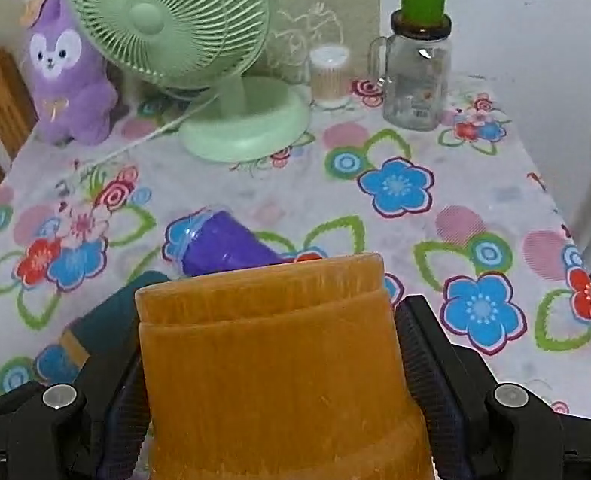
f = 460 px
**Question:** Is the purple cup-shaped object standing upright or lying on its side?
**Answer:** Lying on its side

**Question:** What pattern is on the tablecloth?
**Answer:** It has a pattern of colourful flowers, leaf outlines and circles.

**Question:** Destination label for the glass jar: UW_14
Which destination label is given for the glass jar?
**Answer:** The glass jar's destination label is UW_14.

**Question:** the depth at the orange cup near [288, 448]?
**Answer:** 7.4 centimetres

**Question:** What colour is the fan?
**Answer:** Pale green

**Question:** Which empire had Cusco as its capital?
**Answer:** Cusco was the capital of the Inca Empire.

